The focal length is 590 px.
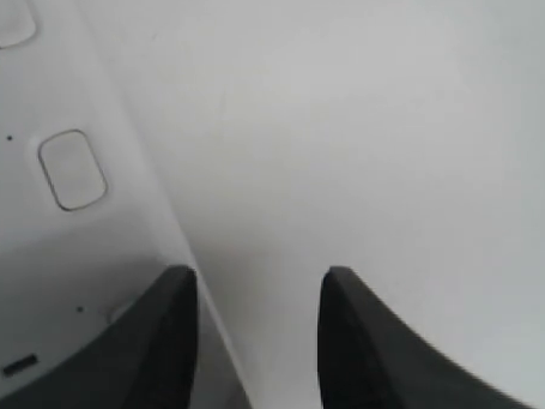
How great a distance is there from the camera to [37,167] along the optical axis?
133 millimetres

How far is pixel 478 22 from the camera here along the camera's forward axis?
181 millimetres

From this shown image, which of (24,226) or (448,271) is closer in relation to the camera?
(24,226)

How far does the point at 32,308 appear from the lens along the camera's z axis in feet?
0.425

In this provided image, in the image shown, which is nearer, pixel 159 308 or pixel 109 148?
pixel 159 308

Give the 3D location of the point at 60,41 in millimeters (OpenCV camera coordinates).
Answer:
(-51, -39, 138)

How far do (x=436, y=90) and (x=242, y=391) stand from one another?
0.338 ft

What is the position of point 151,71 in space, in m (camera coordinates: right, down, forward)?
(-0.035, -0.038, 0.167)

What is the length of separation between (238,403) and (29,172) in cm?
7.1

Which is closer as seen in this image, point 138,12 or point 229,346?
point 229,346

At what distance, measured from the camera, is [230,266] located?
0.157m

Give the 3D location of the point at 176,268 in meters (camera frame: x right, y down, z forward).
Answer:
(-0.018, 0.012, 0.113)

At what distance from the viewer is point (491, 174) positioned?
177 millimetres

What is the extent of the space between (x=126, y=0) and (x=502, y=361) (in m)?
0.148

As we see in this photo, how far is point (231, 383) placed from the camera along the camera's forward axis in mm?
136

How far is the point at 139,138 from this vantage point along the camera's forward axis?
5.93 inches

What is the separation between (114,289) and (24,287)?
0.063 ft

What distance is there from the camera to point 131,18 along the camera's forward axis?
16.8 cm

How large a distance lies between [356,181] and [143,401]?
0.361ft

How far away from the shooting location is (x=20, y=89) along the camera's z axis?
0.135 meters

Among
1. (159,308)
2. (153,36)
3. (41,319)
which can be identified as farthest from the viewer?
(153,36)

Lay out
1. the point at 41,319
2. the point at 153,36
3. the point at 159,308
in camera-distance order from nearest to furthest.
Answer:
the point at 159,308 → the point at 41,319 → the point at 153,36

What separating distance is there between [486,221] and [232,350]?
8.4cm
